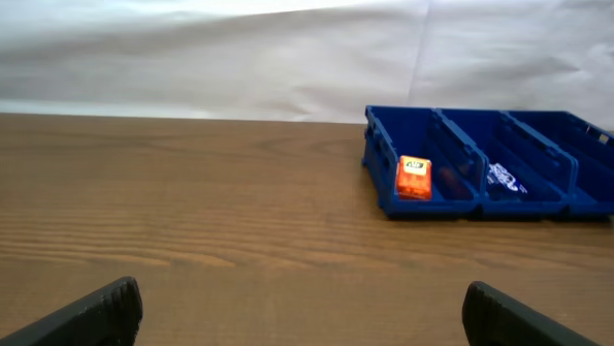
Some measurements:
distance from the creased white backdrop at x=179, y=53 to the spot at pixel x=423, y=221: 0.464m
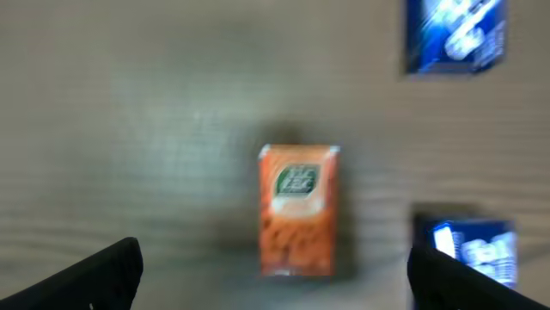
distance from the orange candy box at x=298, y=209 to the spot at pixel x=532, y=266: 0.152m
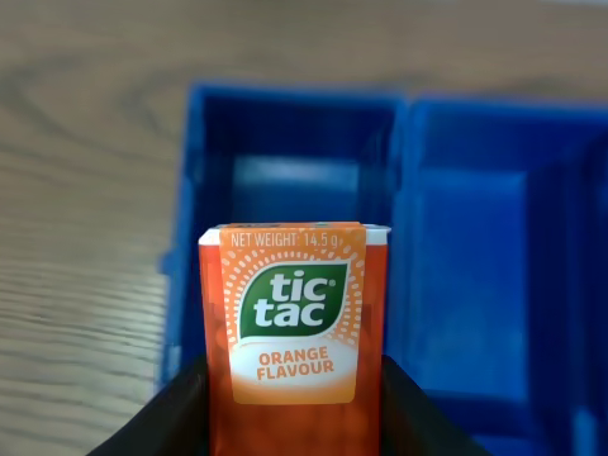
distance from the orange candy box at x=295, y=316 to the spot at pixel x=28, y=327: 0.236m
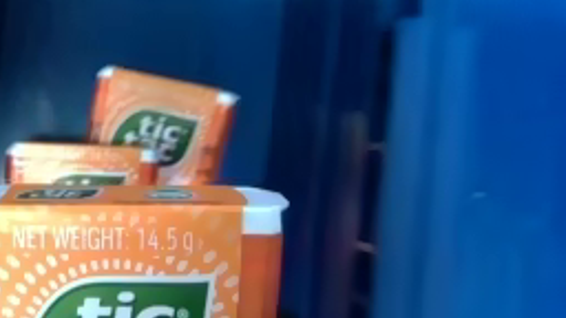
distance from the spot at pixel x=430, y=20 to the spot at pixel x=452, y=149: 0.023m
